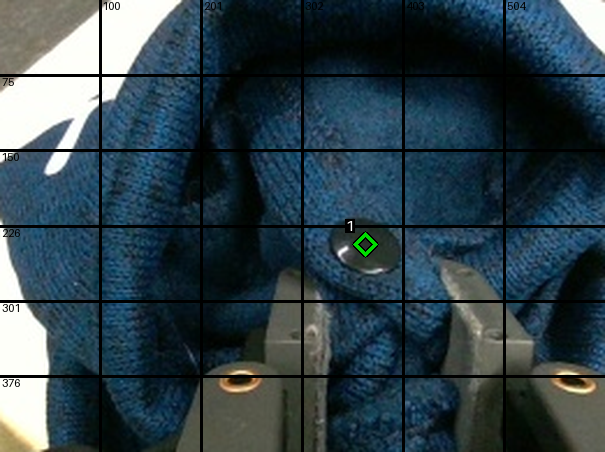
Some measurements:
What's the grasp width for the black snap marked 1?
My estimate is 1.3 centimeters.
